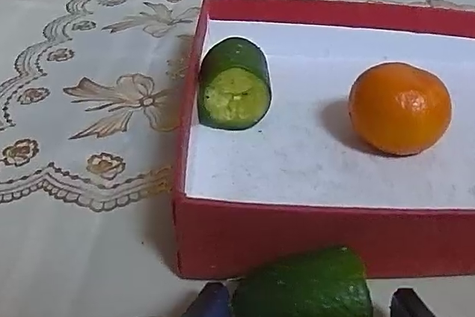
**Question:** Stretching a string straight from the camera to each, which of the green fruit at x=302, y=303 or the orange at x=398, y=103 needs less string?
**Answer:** The green fruit

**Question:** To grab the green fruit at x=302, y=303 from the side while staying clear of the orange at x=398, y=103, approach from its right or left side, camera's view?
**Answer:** Left

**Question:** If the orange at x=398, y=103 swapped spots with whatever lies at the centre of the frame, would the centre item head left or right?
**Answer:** Right

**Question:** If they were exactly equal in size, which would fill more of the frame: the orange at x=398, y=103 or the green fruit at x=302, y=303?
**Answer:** The green fruit

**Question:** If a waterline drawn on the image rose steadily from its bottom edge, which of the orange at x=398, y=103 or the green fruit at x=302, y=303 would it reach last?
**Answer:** The orange

